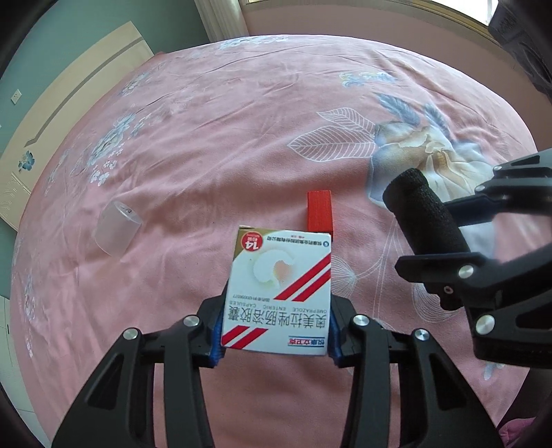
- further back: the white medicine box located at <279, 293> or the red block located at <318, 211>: red block
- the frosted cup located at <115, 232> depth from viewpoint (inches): 8
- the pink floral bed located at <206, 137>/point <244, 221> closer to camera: point <244, 221>
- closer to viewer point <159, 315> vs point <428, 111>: point <159, 315>
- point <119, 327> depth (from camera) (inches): 7
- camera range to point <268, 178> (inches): 8
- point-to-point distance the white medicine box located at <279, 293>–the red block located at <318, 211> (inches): 4
